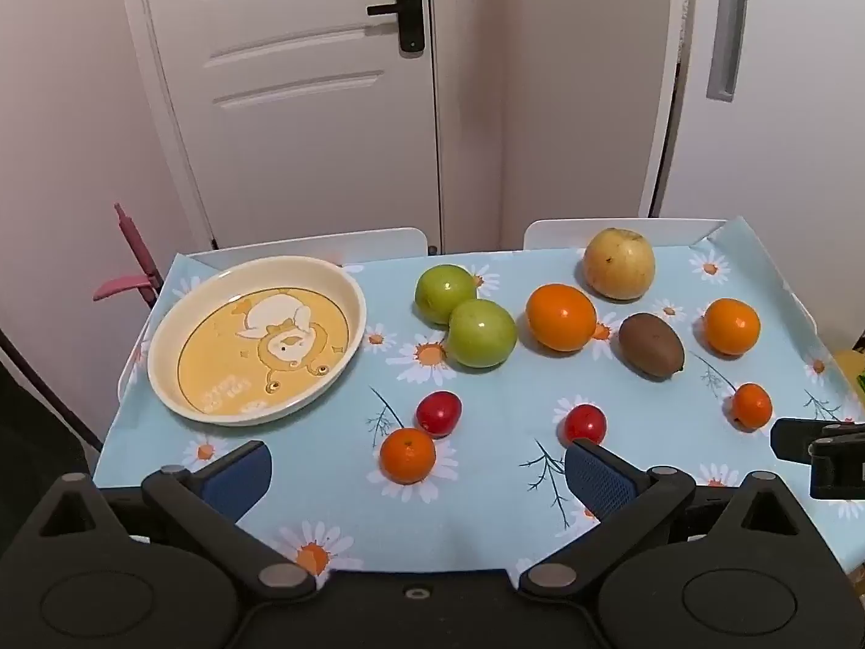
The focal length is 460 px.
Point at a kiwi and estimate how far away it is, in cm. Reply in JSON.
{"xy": [649, 343], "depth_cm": 33.8}
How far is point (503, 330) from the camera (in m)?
0.35
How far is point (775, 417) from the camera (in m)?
0.31
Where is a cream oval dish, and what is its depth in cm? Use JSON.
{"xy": [265, 334], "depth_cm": 40.5}
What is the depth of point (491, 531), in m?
0.27
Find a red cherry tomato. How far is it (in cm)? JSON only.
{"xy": [439, 412], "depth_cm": 31.7}
